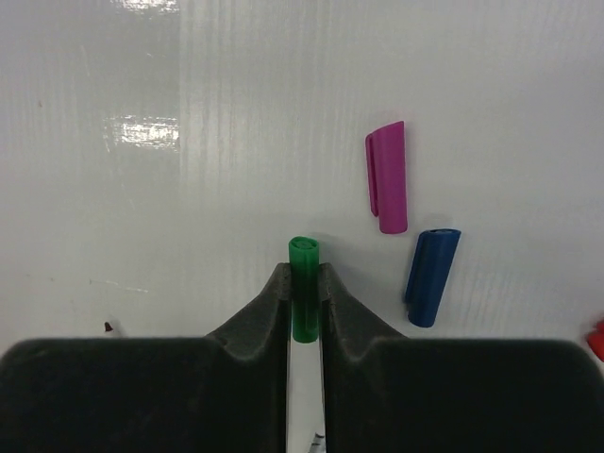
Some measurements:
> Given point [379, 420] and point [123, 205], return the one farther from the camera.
Point [123, 205]
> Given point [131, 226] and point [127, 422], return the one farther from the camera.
Point [131, 226]
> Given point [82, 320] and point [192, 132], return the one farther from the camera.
Point [82, 320]
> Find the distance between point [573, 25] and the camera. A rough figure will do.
13 cm
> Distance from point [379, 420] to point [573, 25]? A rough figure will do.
15 cm
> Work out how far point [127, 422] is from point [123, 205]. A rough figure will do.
16 cm
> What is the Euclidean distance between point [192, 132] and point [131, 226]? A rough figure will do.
5 cm
